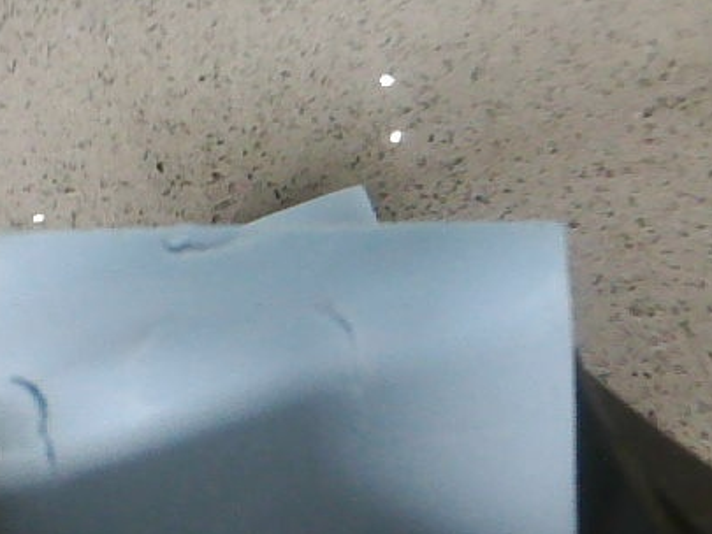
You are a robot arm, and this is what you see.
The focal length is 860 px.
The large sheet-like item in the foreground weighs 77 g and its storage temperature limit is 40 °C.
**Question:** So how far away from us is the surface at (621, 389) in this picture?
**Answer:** 9.4 in

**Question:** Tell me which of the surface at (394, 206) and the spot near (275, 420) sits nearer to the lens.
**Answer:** the spot near (275, 420)

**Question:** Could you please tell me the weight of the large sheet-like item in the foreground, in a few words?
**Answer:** It weighs 77 g.

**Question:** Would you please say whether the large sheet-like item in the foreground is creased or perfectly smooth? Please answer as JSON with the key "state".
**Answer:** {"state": "creased"}

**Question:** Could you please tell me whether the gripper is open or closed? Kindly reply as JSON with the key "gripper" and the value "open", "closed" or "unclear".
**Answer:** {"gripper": "unclear"}

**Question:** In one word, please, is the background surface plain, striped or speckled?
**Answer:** Speckled

